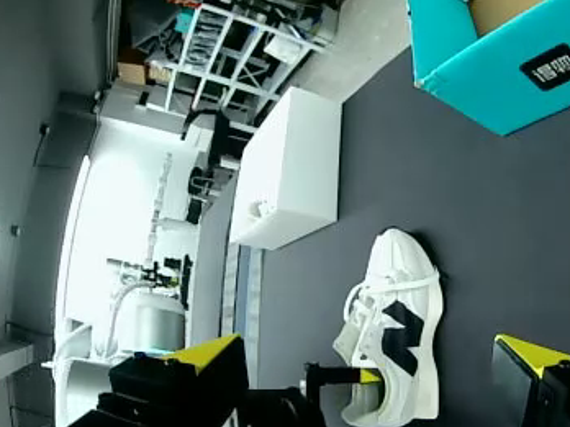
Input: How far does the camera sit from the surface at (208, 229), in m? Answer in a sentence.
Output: It's about 2.40 m away.
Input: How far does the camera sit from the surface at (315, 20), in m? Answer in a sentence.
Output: It's about 3.16 m away.
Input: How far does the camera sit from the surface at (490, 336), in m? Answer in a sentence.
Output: It's about 0.33 m away.
